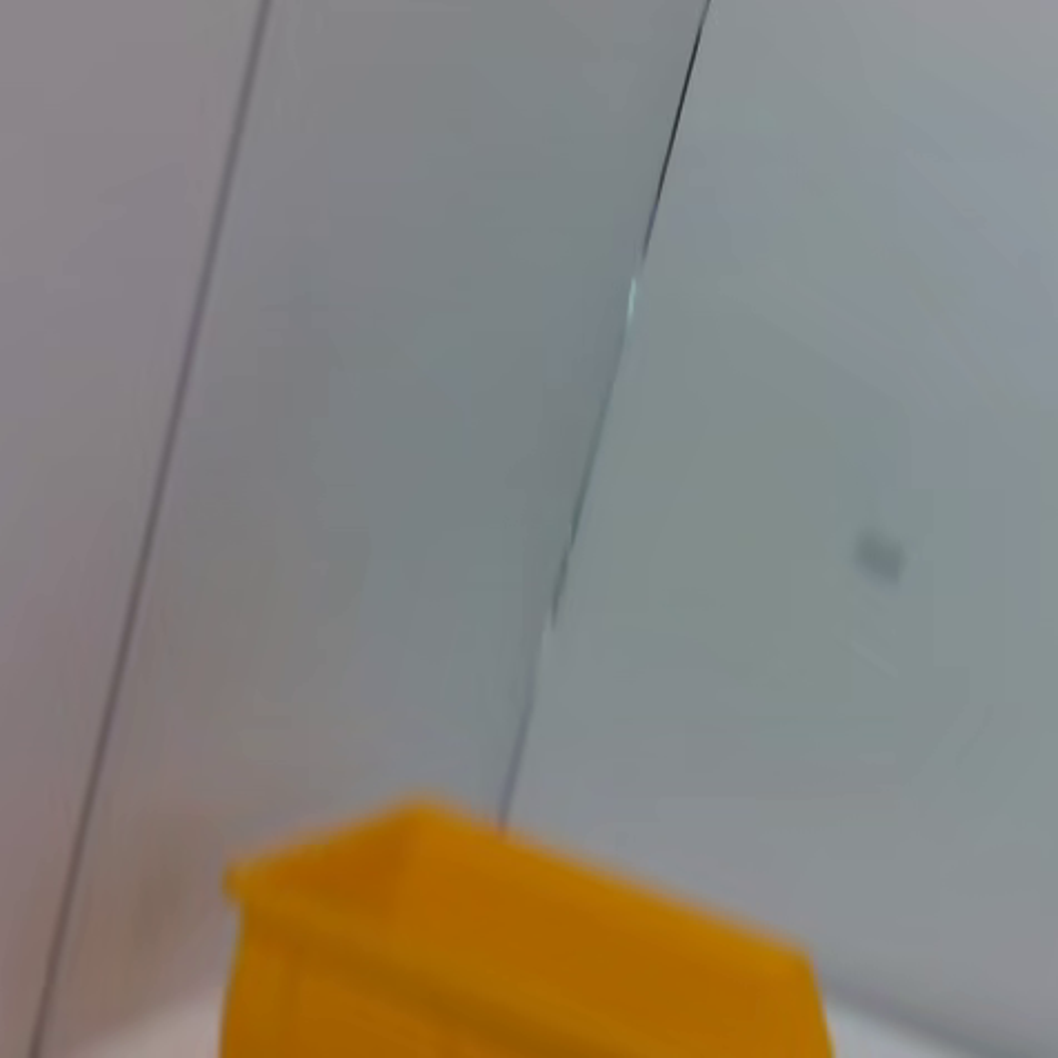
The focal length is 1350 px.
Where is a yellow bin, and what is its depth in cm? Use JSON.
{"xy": [370, 981], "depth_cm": 45.1}
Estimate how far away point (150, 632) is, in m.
0.552
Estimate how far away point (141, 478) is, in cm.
52.6
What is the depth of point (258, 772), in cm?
64.6
